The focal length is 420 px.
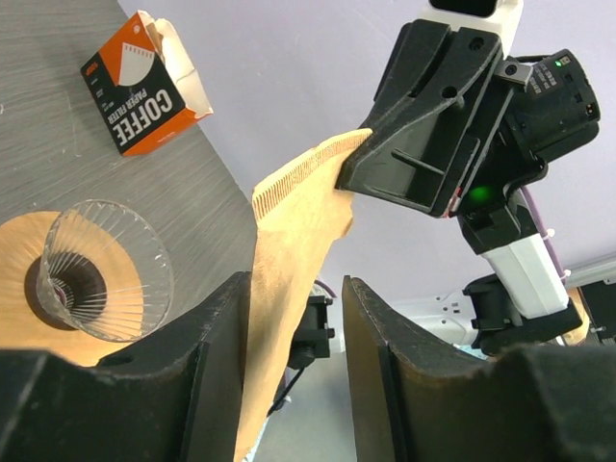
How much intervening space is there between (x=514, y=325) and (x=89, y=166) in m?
0.567

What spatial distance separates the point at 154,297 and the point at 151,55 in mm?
344

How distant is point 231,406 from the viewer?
0.104m

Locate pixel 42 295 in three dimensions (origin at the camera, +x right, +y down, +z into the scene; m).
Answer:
(-0.164, 0.040, 0.252)

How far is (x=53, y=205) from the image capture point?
0.455 metres

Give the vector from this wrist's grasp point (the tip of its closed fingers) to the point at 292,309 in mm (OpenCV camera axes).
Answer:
(-2, 14, 26)

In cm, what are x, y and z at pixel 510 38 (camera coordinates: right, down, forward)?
(11.9, -11.3, 24.5)

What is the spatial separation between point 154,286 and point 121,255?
0.035 m

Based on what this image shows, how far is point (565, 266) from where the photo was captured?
791 mm

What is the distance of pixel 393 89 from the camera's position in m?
0.221

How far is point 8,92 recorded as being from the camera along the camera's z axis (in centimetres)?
45.8

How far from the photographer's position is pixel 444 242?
0.821m

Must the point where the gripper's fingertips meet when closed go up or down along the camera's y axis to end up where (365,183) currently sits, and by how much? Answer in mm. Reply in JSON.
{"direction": "up", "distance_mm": 41}

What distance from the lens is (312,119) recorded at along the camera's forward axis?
76.7cm

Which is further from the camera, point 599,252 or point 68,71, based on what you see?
point 599,252

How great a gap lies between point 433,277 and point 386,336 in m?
0.814

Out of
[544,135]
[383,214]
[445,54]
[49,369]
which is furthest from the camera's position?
[383,214]

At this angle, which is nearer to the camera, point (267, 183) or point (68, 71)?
point (267, 183)

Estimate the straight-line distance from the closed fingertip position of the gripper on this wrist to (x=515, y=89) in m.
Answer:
0.179

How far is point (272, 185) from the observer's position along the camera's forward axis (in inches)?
6.26

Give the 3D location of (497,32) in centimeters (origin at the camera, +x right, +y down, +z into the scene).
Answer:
(10.5, -11.1, 23.2)

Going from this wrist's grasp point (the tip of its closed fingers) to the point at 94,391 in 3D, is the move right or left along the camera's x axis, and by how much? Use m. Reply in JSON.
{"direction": "left", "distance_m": 0.017}

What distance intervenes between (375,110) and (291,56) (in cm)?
57.0

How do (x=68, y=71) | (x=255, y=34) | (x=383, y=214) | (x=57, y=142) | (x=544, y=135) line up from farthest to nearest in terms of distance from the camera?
(x=383, y=214), (x=255, y=34), (x=68, y=71), (x=57, y=142), (x=544, y=135)

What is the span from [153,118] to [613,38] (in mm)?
667

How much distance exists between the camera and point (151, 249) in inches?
12.29

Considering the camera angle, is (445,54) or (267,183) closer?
(267,183)
